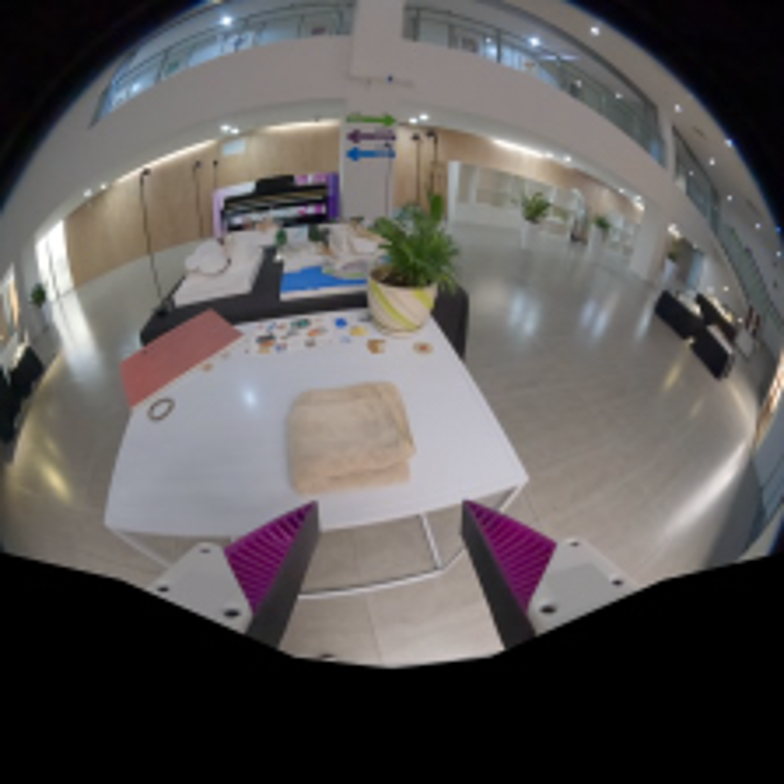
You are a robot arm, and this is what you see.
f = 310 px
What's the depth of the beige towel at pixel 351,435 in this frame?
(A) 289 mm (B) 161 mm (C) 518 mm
C
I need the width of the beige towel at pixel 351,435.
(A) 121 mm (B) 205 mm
B
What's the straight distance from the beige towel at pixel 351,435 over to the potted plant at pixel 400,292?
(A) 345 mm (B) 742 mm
A
